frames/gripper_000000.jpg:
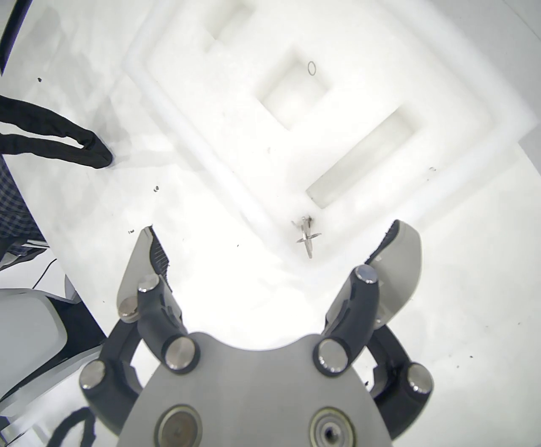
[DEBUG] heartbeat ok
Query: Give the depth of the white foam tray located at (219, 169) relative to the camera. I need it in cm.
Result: Depth: 18.8 cm.
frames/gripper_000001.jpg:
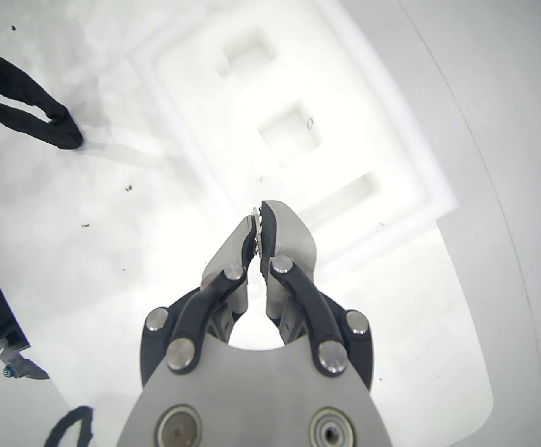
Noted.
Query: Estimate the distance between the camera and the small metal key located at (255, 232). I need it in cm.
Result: About 11.6 cm from the camera.
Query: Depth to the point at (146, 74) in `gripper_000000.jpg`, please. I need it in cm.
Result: Close to 19.7 cm.
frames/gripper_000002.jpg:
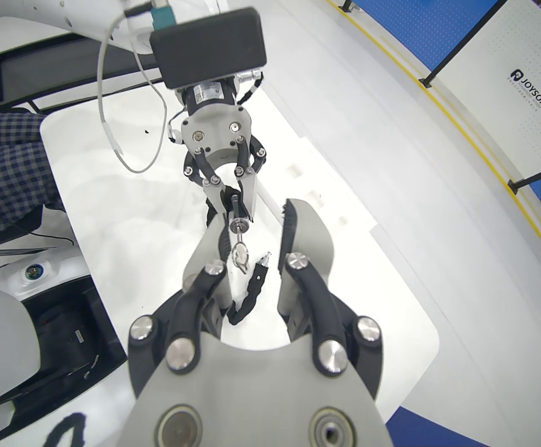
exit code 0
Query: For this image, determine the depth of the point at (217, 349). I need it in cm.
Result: About 6.0 cm from the camera.
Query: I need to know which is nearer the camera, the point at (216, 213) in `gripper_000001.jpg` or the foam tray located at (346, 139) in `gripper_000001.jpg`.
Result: Looks like the foam tray located at (346, 139) in `gripper_000001.jpg`.
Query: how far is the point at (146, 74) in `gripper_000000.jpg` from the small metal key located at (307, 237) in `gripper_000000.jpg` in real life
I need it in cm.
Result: My estimate is 22.7 cm.
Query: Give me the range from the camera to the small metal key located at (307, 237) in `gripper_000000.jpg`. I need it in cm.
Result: It's about 17.8 cm away.
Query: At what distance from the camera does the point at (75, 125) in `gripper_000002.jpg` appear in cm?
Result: 45.8 cm from the camera.
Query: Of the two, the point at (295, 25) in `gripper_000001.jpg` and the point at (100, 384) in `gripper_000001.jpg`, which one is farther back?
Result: The point at (100, 384) in `gripper_000001.jpg` is farther.
